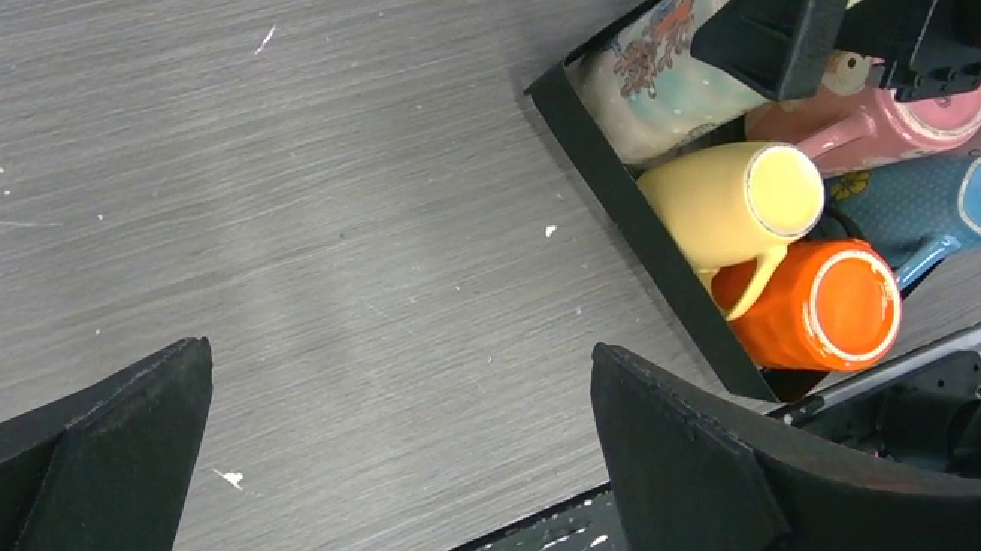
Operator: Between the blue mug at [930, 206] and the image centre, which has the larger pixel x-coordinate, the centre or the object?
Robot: The object
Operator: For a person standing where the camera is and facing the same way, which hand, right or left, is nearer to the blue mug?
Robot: Right
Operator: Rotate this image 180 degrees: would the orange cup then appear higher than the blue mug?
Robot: Yes
